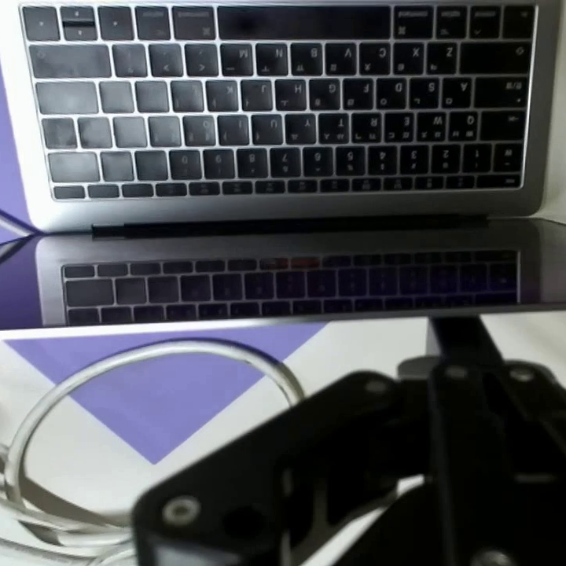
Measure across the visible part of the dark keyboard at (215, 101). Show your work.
Actual span: about 27.4 cm
Endpoints: (37, 101), (527, 101)
Span in the image = 527 - 37 = 490 px
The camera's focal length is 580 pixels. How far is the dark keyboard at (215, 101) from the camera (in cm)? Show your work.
Depth = focal length * actual span / span in the image = 580 * 27.4 / 490 = 32.4 cm
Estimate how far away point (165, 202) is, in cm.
33.5
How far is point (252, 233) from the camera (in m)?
0.331
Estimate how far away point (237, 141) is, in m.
0.328
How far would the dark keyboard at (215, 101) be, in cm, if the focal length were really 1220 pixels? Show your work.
Depth = focal length * actual span / span in the image = 1220 * 27.4 / 490 = 68.2 cm
